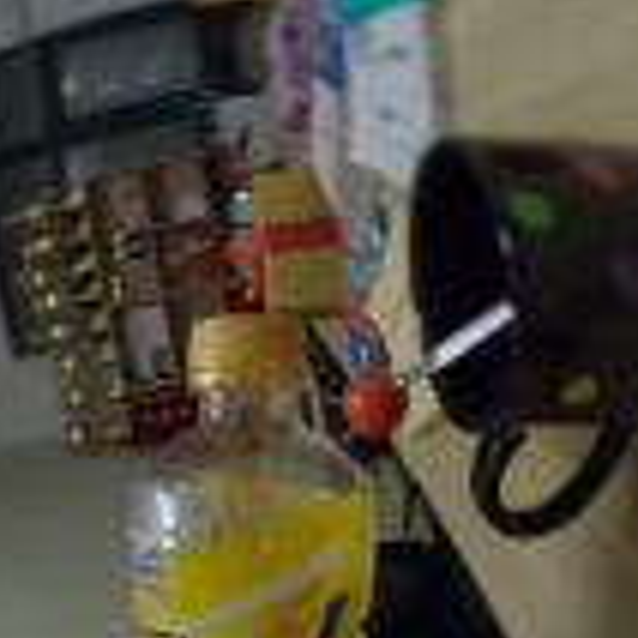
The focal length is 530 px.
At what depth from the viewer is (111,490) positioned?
2.597 m

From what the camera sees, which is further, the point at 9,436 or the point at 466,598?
the point at 9,436

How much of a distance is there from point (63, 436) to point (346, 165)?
122.54 inches

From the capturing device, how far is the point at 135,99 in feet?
9.897

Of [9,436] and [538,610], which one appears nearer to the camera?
[538,610]

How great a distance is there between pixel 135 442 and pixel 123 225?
4.370 feet

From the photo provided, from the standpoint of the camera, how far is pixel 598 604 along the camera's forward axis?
18.6cm

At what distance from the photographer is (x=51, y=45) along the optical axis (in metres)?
2.862

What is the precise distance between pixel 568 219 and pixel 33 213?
3278 millimetres

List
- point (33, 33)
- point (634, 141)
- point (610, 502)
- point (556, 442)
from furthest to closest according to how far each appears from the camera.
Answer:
point (33, 33) → point (556, 442) → point (610, 502) → point (634, 141)

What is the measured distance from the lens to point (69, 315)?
2.954 metres

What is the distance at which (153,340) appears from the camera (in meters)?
3.026

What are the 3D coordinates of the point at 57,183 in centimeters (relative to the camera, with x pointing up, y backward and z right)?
(96.3, -302.4, -160.9)

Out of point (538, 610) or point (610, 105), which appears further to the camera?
point (538, 610)

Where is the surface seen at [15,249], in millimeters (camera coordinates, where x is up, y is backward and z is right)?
(563, -3037, -1934)

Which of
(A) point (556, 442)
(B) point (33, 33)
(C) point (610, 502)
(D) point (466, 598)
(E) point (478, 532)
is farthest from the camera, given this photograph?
(B) point (33, 33)

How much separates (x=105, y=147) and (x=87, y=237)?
2.136ft

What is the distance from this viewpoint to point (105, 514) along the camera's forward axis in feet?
7.674

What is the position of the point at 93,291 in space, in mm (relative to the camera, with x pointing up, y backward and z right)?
(211, -2919, -1306)

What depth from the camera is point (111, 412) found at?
10.058 feet

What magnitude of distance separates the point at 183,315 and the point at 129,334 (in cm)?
34.9

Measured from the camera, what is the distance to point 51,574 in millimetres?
1870

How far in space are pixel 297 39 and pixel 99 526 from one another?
2.356m
